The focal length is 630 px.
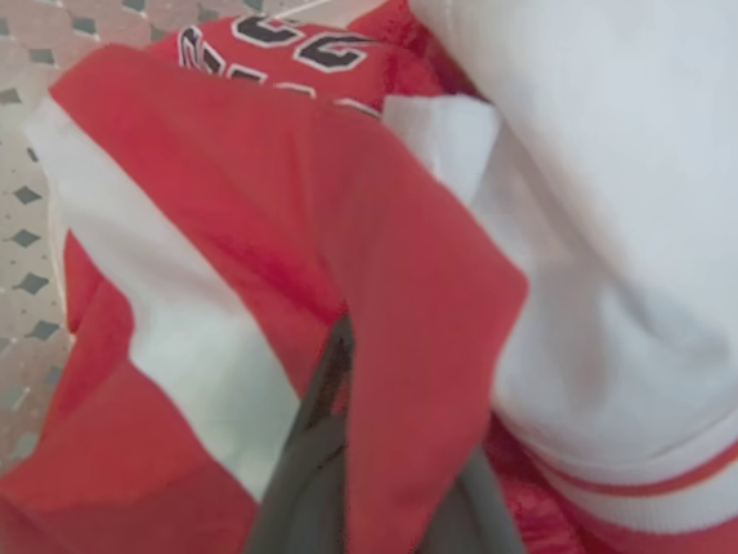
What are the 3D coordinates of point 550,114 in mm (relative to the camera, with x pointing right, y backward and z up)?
(29, -98, 26)

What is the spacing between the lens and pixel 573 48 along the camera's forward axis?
0.100 meters

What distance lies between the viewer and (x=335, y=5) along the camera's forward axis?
6.33 inches

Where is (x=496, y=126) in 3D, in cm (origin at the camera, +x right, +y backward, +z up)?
(2.2, -10.9, 2.6)

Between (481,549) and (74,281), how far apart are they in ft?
0.401

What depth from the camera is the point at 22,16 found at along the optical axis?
12.0 centimetres

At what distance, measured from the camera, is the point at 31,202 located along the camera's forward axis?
15.1 centimetres

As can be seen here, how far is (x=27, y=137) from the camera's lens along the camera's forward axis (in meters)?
0.143

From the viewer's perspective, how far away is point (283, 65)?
143mm

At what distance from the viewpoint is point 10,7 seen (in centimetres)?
11.6

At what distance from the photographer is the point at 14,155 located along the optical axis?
0.467 feet

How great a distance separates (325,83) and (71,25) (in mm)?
52

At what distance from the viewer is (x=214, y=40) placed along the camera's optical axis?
144 millimetres

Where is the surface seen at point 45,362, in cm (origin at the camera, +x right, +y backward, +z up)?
(-7.7, -15.2, -2.1)
